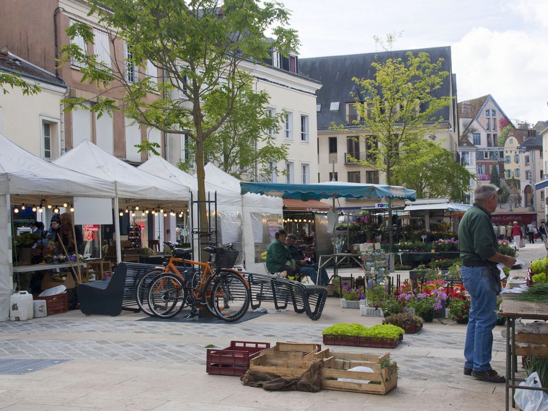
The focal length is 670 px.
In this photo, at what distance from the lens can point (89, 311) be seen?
1211 centimetres

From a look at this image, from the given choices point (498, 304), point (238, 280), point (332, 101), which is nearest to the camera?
point (498, 304)

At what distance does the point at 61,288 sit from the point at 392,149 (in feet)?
70.9

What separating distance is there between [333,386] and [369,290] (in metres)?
5.41

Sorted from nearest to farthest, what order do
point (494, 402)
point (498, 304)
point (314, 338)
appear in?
point (494, 402) < point (498, 304) < point (314, 338)

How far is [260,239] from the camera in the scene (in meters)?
19.3

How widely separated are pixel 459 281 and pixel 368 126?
798 inches

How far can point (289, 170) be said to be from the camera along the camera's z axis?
1654 inches

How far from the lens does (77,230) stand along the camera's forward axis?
1564 cm

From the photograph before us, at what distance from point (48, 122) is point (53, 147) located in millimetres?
909

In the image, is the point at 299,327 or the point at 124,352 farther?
the point at 299,327

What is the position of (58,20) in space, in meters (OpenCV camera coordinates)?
(-7.88, -6.80, 24.80)

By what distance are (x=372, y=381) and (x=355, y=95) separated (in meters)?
57.0

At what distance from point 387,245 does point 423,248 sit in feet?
4.55

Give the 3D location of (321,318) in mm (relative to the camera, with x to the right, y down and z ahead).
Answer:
(777, 1856, 11023)

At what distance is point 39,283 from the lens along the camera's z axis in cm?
1336

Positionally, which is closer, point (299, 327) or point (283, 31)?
point (299, 327)

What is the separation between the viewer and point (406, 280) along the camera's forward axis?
40.3ft

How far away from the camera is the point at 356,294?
12366 mm

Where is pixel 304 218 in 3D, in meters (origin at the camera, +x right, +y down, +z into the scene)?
(1.20, 0.51, 26.71)

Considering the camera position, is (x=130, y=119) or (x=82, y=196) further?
(x=130, y=119)

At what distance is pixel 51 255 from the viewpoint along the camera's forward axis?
13.8 m

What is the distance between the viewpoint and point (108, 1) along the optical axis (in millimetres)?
12089
